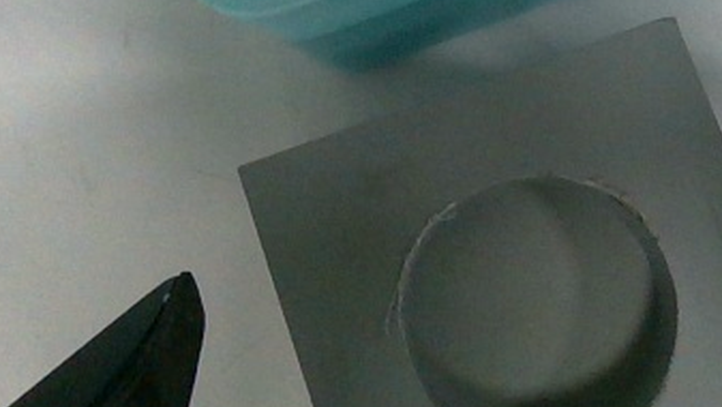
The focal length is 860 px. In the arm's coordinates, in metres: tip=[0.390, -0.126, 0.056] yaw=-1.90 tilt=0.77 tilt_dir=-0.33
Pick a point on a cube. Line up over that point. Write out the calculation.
Cube: at (540, 320)
Spot straight below the gripper: (493, 300)
Error right in the image ≈ 0.009 m
Error up in the image ≈ -0.003 m
Image right, in the arm's axes = (cos(yaw), sin(yaw)) = (cos(-1.90), sin(-1.90)) = (-0.323, -0.946)
Image up, in the arm's axes = (-sin(yaw), cos(yaw)) = (0.946, -0.323)
Move = error right × image right + error up × image up = 0.009 × (-0.323, -0.946) + (-0.003) × (0.946, -0.323) = (-0.006, -0.008) m
New position = tip + move = (0.390, -0.126) + (-0.006, -0.008) = (0.384, -0.134) m
Length of the move = √((-0.006)² + (-0.008)²) = 0.010 m
Lined up before moving (within 0.02 m)? 0.010 < 0.02, so yes
